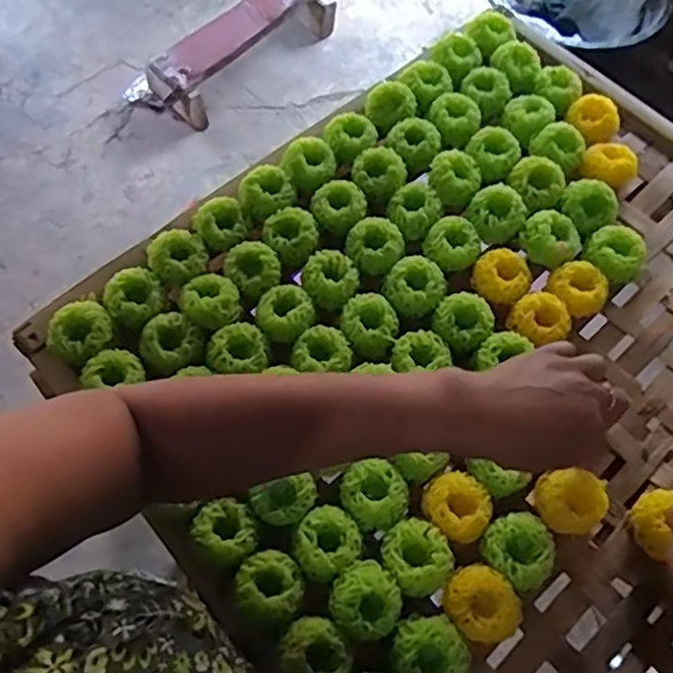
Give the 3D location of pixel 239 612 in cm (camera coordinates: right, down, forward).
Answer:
(-6.7, 19.0, 44.0)

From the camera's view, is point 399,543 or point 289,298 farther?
point 289,298

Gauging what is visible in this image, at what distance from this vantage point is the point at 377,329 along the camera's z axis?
533 mm

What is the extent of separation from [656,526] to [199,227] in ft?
1.434

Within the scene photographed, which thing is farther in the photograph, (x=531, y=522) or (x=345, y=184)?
(x=345, y=184)

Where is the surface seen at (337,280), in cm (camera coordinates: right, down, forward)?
(0.1, -4.8, 55.3)

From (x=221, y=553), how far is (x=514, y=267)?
33.2cm

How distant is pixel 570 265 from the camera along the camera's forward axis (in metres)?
0.558

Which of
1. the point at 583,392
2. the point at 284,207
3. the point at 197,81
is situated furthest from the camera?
the point at 197,81

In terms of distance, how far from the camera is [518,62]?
2.155 feet

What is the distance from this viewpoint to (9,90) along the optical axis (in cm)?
201.8

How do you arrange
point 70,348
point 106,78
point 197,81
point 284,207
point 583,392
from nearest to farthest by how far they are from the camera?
point 583,392
point 70,348
point 284,207
point 197,81
point 106,78

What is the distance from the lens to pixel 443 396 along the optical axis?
392 millimetres

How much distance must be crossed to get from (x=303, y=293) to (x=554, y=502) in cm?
25.5

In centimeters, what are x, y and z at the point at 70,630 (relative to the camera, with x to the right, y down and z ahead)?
(-11.6, 12.8, 27.9)

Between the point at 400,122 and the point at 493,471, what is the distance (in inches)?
13.41

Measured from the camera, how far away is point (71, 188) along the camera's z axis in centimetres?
183.8

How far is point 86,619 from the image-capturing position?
29.1 centimetres

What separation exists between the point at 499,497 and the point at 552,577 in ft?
0.223

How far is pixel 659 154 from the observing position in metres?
0.639

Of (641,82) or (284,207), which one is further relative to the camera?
(641,82)

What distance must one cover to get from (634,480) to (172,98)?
170.8cm

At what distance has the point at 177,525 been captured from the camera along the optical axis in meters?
0.460
